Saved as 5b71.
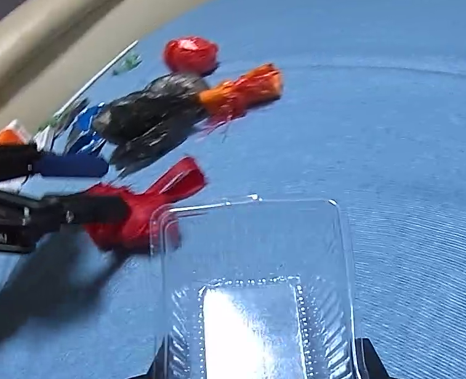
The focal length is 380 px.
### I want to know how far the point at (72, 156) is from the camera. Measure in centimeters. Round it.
27

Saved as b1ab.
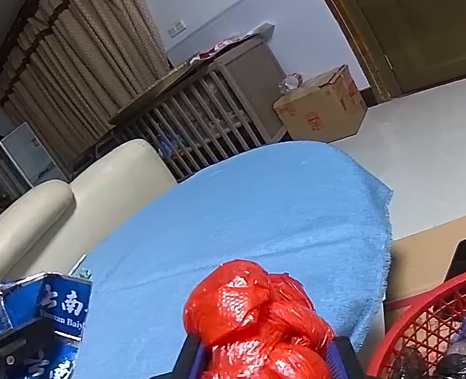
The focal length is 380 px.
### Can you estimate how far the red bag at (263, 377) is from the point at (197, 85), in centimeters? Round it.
237

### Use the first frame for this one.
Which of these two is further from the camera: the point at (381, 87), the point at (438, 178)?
point at (381, 87)

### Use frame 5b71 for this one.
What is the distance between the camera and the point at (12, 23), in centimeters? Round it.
66

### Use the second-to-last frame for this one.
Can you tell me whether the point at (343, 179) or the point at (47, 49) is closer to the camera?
point at (343, 179)

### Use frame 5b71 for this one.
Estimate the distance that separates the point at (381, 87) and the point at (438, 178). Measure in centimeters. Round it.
11

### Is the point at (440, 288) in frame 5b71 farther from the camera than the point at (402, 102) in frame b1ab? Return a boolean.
false

